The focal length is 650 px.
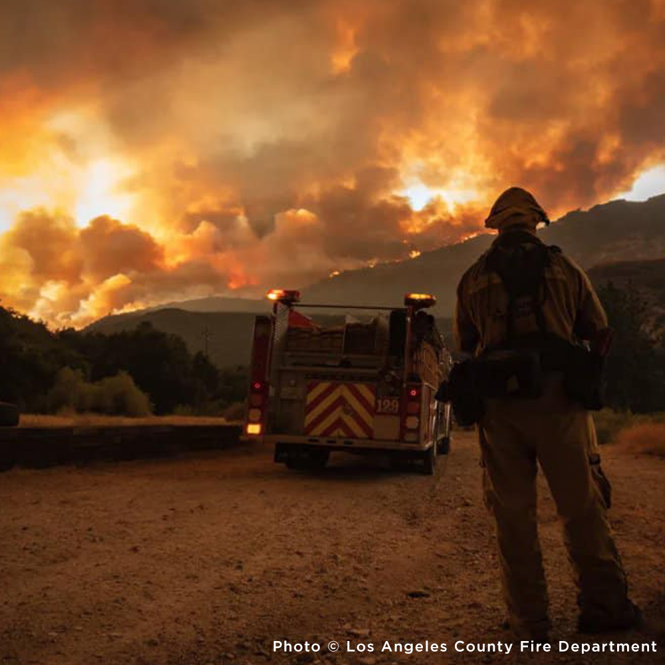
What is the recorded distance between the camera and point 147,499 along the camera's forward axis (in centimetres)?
744

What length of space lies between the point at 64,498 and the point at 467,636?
5.53 metres

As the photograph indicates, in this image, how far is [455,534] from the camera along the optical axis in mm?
5949

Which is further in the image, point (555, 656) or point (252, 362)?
point (252, 362)

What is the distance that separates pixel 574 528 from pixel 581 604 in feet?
1.17

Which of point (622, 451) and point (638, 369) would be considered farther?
point (638, 369)

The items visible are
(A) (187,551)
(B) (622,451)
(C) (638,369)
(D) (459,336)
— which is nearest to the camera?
(D) (459,336)

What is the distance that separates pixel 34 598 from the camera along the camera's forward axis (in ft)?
12.7

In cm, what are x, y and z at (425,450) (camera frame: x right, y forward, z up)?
(143, 1010, -182)

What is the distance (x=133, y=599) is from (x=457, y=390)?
2.29 m

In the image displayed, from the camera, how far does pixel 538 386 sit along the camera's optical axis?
3170 millimetres

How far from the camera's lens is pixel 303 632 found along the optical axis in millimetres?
3395

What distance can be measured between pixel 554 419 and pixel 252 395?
7.15 meters

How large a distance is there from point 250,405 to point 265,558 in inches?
199

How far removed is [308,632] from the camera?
11.1 ft

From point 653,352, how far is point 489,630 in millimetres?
44788

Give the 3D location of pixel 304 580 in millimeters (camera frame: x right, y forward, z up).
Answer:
(-189, 4367, -1660)

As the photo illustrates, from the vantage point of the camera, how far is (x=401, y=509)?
7.27 m

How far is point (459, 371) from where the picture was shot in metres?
3.53

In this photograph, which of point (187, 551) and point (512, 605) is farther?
point (187, 551)

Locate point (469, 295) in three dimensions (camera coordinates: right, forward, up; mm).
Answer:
(771, 3688, 208)

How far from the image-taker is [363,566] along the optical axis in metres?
4.80

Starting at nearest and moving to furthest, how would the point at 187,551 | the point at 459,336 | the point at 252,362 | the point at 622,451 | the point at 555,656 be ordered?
the point at 555,656 → the point at 459,336 → the point at 187,551 → the point at 252,362 → the point at 622,451
